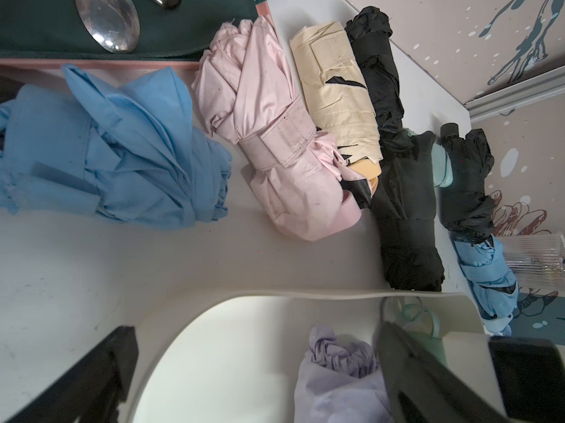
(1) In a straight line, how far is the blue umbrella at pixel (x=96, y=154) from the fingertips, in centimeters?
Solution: 10.7 cm
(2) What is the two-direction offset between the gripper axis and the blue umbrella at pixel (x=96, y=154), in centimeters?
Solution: 7.8 cm left, then 4.7 cm up
